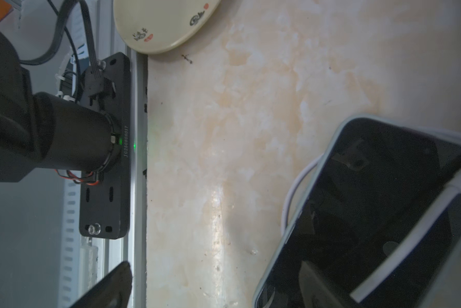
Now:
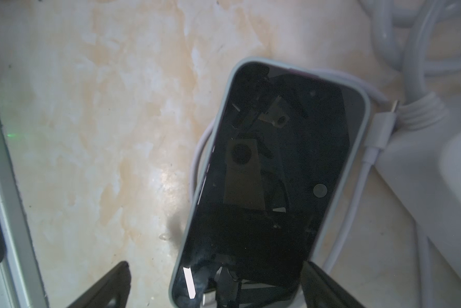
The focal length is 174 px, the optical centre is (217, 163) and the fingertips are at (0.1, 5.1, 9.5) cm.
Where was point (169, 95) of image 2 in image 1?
[275, 134]
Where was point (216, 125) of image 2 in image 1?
[321, 165]
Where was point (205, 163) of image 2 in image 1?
[304, 197]
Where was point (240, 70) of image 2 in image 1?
[350, 123]
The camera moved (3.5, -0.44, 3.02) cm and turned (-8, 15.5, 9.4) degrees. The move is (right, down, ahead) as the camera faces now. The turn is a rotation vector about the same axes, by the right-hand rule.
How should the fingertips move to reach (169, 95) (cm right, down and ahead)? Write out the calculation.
Match in image 1: (275, 134)
Lens distortion: small
With the camera's turn undone = (275, 134) rotated by (8, -15.5, -9.4) degrees = (220, 105)
Shift in x = 220 - 169 = 51 px
Pixels from centre = 220 - 217 = 3 px
Depth = (focal length × move right - pixels from centre × move ahead) / shift = (174 × 3.5 - 3 × 3.02) / 51 = (609 - 9.06) / 51 = 599.94 / 51 = 11.8 cm
Right of the camera ≈ -3.3 cm
Down from the camera ≈ -4.3 cm
From the fingertips = (right, down, depth) - fingertips = (-3.3, -4.3, 11.8) - (0.1, 5.1, 9.5) = (-3.4, -9.4, 2.3) cm
Is that point where the fingertips would close? no
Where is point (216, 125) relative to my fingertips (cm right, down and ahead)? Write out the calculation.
Match in image 1: (321, 165)
Lens distortion: small
With the camera's turn undone = (321, 165) rotated by (8, -15.5, -9.4) degrees = (263, 130)
Shift in x = 263 - 216 = 47 px
Pixels from centre = 263 - 217 = 46 px
Depth = (focal length × move right - pixels from centre × move ahead) / shift = (174 × 3.5 - 46 × 3.02) / 47 = (609 - 138.92) / 47 = 470.08 / 47 = 10.0 cm
Right of the camera = (x - centre x) × depth / focal length = (216 - 217) × 10.0 / 174 = -0.1 cm
Down from the camera = (y - centre y) × depth / focal length = (125 - 163) × 10.0 / 174 = -2.2 cm
From the fingertips = (right, down, depth) - fingertips = (-0.1, -2.2, 10.0) - (0.1, 5.1, 9.5) = (-0.2, -7.3, 0.5) cm
Is that point where the fingertips would close? no
